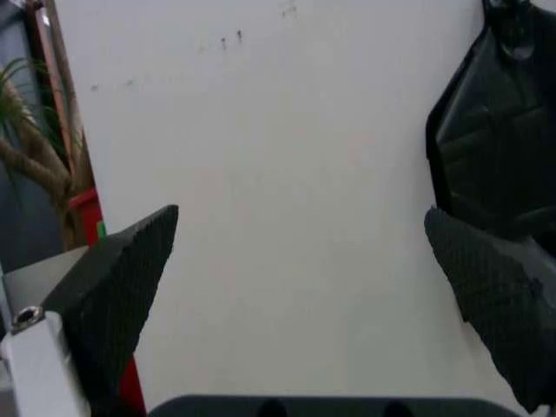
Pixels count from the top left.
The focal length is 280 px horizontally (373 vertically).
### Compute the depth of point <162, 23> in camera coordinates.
52.1 centimetres.

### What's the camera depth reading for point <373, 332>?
51.1 centimetres.

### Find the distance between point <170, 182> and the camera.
53.6 centimetres.

